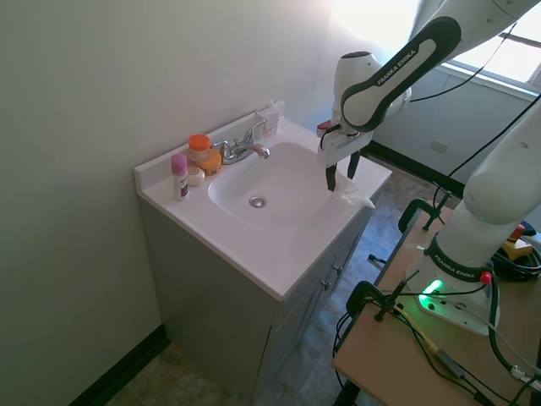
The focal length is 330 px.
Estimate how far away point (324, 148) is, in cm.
82.1
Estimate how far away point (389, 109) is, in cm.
67.2
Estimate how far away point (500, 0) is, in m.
0.507
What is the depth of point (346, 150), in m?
0.870
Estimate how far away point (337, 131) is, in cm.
83.3
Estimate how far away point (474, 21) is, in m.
0.535
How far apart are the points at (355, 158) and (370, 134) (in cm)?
7.6
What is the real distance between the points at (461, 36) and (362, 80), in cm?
23.2
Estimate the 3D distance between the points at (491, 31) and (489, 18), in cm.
2.7
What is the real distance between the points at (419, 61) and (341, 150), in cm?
30.5
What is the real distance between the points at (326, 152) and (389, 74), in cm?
24.6
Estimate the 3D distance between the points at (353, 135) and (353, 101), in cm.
17.9
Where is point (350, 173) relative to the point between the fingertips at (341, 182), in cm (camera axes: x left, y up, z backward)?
-3.0, 2.6, -1.3
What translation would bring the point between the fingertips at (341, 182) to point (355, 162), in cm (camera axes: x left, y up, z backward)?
-3.8, 5.5, 1.4
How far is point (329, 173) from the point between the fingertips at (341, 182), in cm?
7.7
